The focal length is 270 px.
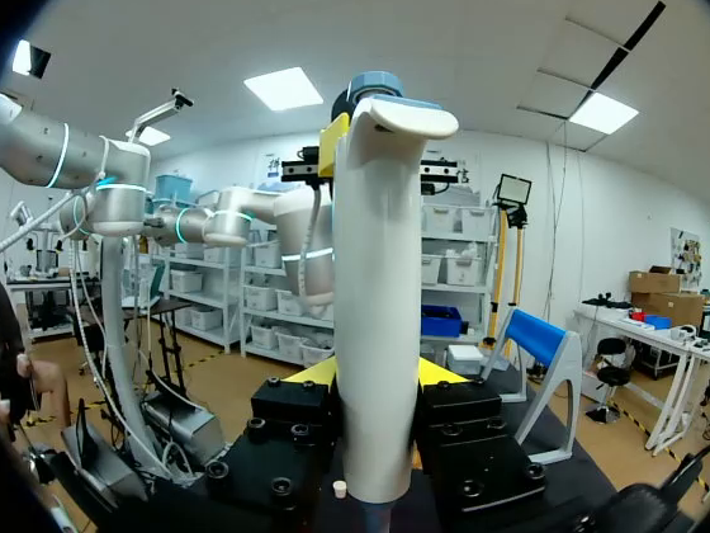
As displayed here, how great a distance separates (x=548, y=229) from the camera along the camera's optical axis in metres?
2.303

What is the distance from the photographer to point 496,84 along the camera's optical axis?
62.88 inches

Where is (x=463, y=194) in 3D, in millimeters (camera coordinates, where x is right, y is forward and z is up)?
(1104, 2519, 738)

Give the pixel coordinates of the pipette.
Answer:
[375,283]

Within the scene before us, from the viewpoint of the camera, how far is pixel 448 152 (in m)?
2.564

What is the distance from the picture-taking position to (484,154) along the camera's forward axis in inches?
97.06

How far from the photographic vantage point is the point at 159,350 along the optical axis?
224.0 centimetres

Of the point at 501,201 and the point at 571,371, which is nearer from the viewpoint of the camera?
the point at 571,371

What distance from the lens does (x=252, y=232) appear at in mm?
2950

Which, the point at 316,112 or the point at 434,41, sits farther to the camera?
the point at 316,112

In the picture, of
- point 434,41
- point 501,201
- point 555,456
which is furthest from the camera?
point 501,201

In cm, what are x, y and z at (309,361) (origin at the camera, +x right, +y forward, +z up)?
(-40.4, 222.7, -82.5)

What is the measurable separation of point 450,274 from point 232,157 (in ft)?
10.356

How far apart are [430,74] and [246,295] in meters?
2.691

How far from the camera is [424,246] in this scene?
2491mm

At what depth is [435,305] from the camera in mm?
2616

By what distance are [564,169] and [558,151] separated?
264mm

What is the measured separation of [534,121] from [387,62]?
161.0 cm
